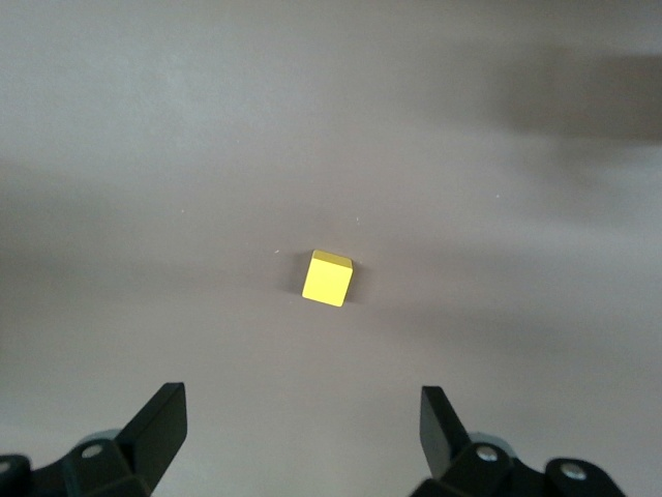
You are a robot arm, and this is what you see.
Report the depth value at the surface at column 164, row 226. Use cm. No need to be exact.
52 centimeters
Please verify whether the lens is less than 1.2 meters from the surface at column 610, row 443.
yes
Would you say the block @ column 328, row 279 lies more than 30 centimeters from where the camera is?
yes
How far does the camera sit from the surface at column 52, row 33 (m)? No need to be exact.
0.47 meters
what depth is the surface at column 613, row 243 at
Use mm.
500 millimeters
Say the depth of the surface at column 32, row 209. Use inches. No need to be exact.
20 inches
